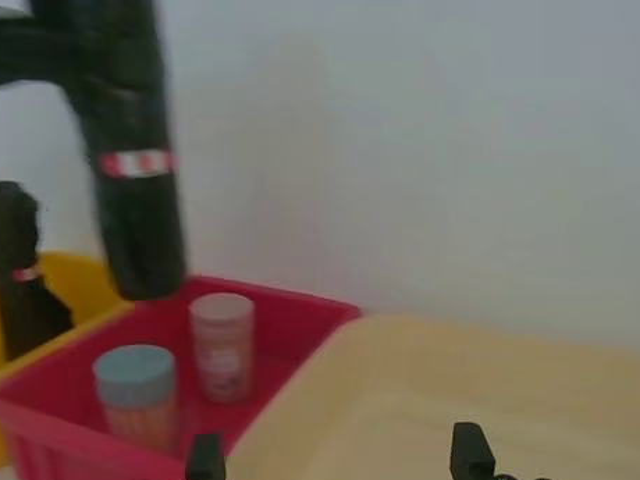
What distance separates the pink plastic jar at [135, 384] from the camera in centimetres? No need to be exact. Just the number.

34

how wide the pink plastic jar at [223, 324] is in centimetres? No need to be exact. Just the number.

4

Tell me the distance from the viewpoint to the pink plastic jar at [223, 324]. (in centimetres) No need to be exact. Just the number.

42

